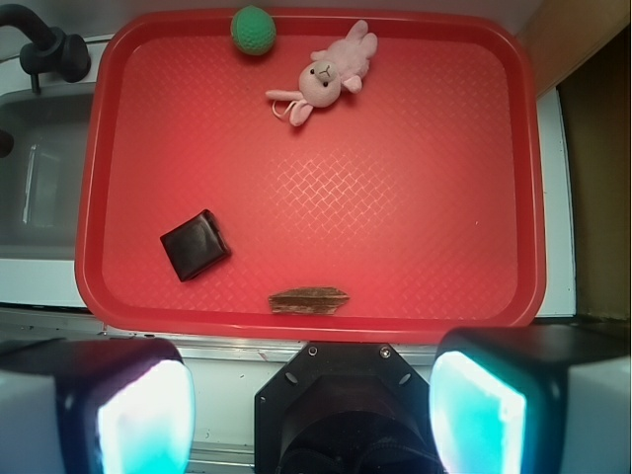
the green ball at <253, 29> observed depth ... 29.2cm.
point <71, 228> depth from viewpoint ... 31.2cm.
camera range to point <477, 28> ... 30.0cm.
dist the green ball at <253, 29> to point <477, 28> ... 21.8cm.
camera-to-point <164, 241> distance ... 28.3cm.
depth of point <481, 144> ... 29.9cm.
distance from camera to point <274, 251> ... 29.4cm.
